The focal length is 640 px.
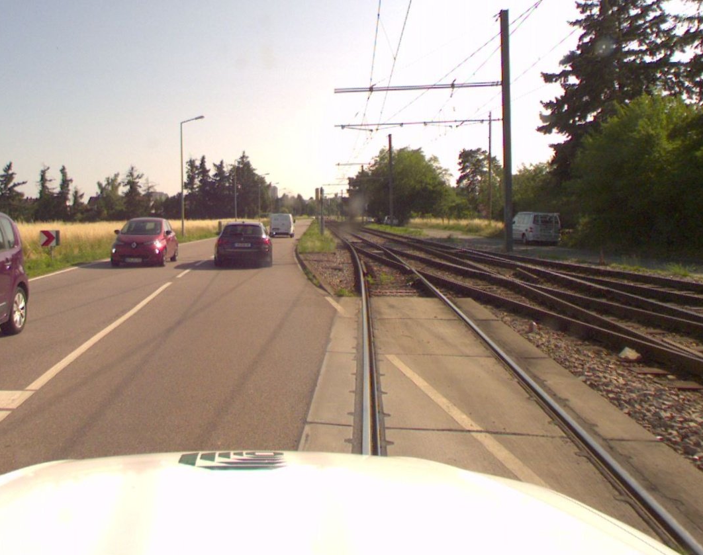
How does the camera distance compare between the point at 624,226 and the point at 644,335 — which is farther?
the point at 624,226

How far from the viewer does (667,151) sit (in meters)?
29.7

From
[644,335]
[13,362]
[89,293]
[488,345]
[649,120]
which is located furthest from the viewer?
[649,120]

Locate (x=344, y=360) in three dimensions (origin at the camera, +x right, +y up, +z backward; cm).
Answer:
(-15, -85, -702)

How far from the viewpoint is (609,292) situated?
14651 mm

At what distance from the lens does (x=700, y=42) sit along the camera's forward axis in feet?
159

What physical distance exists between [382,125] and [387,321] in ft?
70.6

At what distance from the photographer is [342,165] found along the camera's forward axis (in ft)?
243

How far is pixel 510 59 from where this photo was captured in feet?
97.8

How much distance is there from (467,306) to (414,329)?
2551mm

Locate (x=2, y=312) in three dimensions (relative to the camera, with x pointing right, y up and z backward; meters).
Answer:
(-4.18, -0.45, -7.11)

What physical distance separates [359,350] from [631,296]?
796 cm

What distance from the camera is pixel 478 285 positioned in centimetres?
1689

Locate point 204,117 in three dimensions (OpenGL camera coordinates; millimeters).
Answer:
(-10504, 11021, -43144)

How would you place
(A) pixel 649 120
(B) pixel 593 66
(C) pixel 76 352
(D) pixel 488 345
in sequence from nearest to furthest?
(C) pixel 76 352
(D) pixel 488 345
(A) pixel 649 120
(B) pixel 593 66

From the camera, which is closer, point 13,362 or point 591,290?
point 13,362

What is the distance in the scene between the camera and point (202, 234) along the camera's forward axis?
4834 cm

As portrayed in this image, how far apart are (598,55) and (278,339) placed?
43.6m

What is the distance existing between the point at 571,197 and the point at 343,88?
2040 centimetres

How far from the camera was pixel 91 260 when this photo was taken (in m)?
21.4

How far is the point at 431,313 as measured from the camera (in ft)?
34.7

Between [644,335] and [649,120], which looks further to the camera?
[649,120]

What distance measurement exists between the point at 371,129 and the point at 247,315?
70.4 ft
